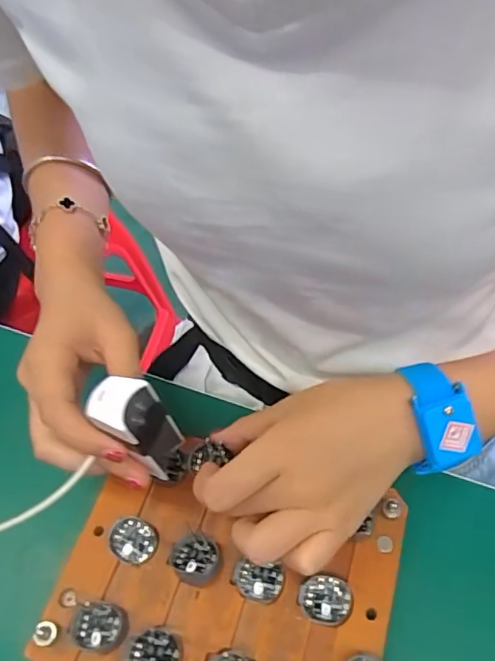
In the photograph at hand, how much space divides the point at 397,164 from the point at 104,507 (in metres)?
0.265

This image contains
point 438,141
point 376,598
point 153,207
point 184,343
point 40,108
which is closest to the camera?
point 438,141

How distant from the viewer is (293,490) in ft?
0.807

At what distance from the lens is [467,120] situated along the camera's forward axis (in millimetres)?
175

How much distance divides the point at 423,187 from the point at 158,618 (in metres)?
0.263

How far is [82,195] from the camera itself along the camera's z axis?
0.390 metres

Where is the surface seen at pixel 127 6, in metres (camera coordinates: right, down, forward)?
(-0.041, -0.113, 0.199)

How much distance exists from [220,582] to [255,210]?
21.3cm

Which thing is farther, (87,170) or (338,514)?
(87,170)

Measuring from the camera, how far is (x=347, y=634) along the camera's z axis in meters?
0.275

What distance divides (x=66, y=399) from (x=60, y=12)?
0.541 feet

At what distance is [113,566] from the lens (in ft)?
1.019

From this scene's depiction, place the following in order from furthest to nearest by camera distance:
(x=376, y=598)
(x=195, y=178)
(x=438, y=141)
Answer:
1. (x=376, y=598)
2. (x=195, y=178)
3. (x=438, y=141)

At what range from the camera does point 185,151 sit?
0.219 metres

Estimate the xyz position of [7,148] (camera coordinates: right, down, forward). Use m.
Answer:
(-0.321, -0.241, 0.756)

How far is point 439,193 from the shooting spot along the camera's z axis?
19.1cm

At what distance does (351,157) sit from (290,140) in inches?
0.93

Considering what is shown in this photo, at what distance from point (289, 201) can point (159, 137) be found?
0.189 ft

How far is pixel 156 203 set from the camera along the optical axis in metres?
0.245

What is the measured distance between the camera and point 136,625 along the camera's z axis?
28.9cm

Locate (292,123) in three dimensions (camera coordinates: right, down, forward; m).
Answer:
(0.017, -0.074, 0.197)

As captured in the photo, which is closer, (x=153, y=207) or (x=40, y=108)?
(x=153, y=207)

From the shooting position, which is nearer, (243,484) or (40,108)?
(243,484)
